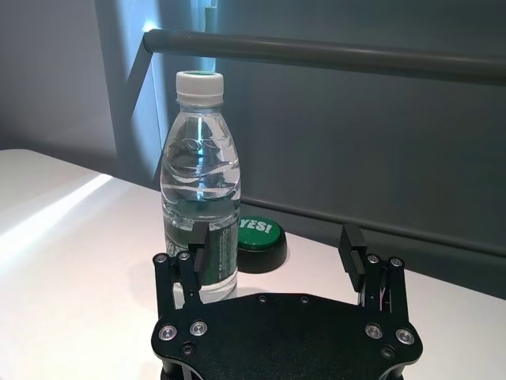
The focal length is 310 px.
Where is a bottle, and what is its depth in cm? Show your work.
Pixel: (201, 174)
Edge pixels: (160, 187), (239, 187)
Size in the image = 239 - 160 = 79 px
Physical size: about 5.4 cm
Depth = focal length * physical size / size in the image = 310 * 5.4 / 79 = 21.2 cm
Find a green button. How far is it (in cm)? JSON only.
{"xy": [258, 233], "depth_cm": 37.0}
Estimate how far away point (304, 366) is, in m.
0.09
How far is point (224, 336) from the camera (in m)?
0.10
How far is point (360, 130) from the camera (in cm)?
81.3
